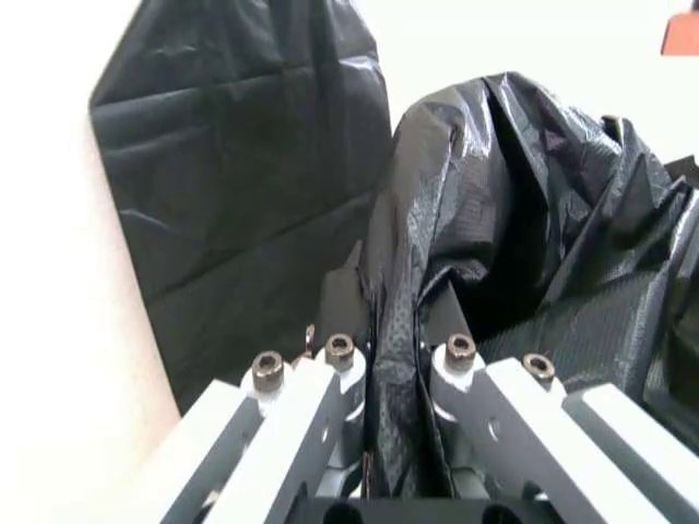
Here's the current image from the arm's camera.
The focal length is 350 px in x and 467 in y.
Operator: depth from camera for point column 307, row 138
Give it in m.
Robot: roughly 0.368 m
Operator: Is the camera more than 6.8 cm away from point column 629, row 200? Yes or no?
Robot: yes
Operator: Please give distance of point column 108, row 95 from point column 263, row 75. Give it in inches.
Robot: roughly 4.9 in
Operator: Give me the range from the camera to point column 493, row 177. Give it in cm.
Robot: roughly 12.1 cm
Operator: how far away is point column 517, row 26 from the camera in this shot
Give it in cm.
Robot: roughly 62.7 cm
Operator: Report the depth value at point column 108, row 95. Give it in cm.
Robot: roughly 25.7 cm
